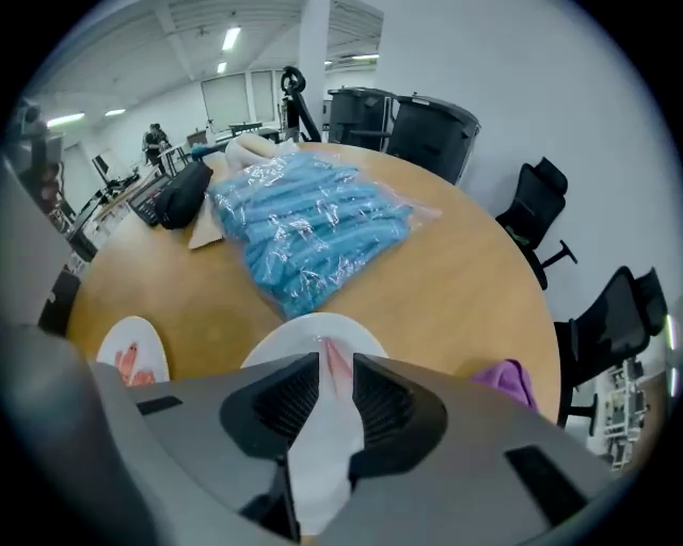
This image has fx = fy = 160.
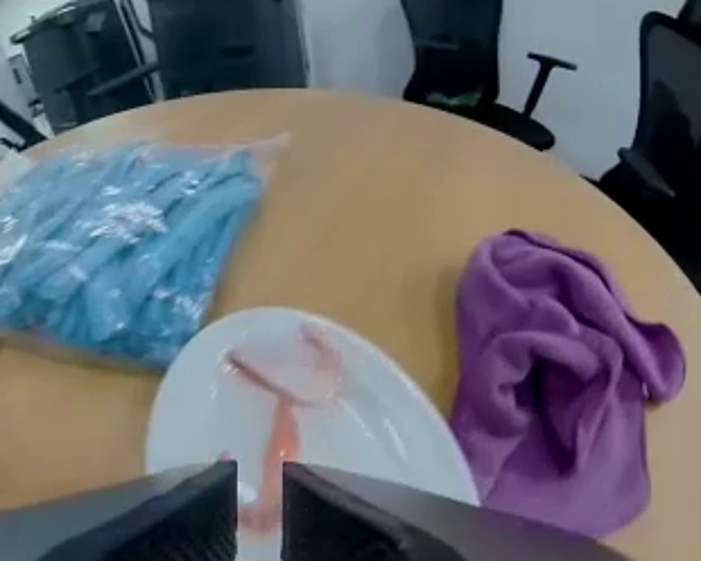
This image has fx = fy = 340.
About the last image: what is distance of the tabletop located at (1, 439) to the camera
Roughly 0.114 m

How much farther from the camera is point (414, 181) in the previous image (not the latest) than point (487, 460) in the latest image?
0.187 m

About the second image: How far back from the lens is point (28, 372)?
Roughly 0.145 m

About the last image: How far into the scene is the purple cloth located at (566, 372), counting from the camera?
Roughly 0.152 m

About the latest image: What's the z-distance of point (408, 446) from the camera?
Roughly 0.145 m

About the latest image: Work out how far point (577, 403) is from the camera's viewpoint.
Roughly 0.144 m

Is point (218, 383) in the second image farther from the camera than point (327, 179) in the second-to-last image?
No

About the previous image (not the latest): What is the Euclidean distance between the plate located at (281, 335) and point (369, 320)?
Roughly 0.078 m

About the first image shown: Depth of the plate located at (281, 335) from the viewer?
Roughly 0.115 m

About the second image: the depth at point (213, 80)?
Roughly 1.128 m

